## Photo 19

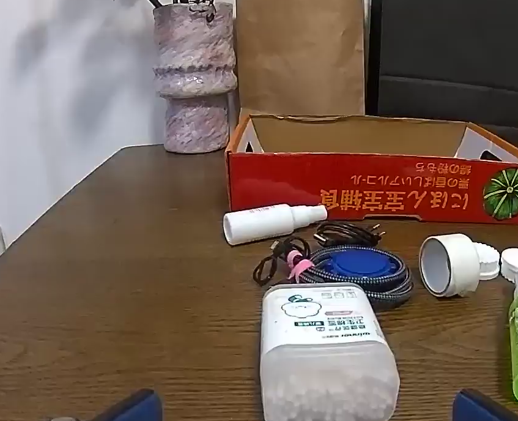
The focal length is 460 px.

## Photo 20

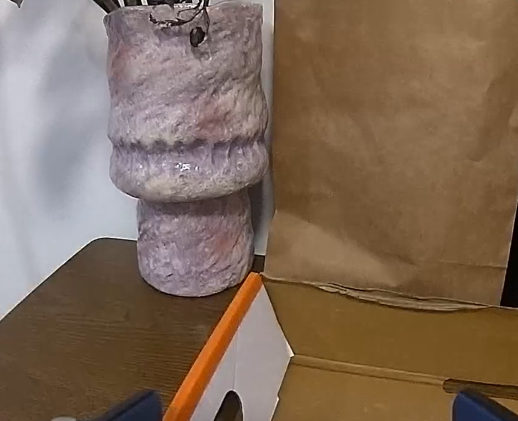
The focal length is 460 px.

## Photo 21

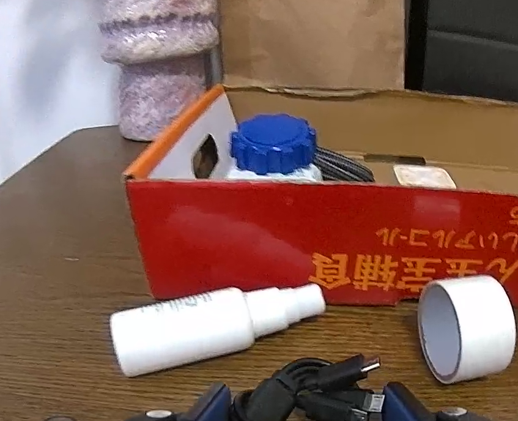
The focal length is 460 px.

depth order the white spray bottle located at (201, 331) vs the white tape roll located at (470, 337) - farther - The white spray bottle.
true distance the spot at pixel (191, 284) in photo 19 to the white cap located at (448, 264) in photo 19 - 19.3 centimeters.
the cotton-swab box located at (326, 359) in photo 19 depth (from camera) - 19.9 centimeters.
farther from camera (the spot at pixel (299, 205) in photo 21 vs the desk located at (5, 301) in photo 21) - The desk located at (5, 301) in photo 21.
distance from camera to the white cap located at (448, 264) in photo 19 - 29.8 centimeters.
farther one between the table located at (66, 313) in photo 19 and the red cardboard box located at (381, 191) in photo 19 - The red cardboard box.
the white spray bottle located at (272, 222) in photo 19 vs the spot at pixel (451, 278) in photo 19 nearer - The spot at pixel (451, 278) in photo 19.
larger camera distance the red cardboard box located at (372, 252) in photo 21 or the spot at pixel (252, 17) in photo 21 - The spot at pixel (252, 17) in photo 21.
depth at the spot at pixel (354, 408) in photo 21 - 13.8 centimeters.
